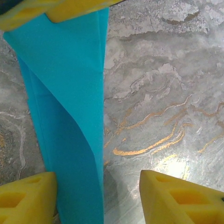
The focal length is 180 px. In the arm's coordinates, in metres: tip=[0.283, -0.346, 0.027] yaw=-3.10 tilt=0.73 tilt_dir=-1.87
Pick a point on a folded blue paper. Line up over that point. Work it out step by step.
Folded blue paper: pixel (69, 116)
Where the gripper would land: (94, 179)
Error right in the image: about -0.015 m
Error up in the image: about 0.034 m
Image right, in the arm's axes = (cos(yaw), sin(yaw)) = (cos(-3.10), sin(-3.10)) = (-0.999, -0.042)
Image up, in the arm's axes = (-sin(yaw), cos(yaw)) = (0.042, -0.999)
Move = error right * image right + error up * image up = -0.015 * (-0.999, -0.042) + 0.034 * (0.042, -0.999) = (0.016, -0.033) m
Target = tip + move = (0.283, -0.346) + (0.016, -0.033) = (0.299, -0.379) m
Distance to move = sqrt(0.016^2 + (-0.033)^2) = 0.037 m
Lined up already (within 0.02 m)? 0.037 >= 0.02, so no
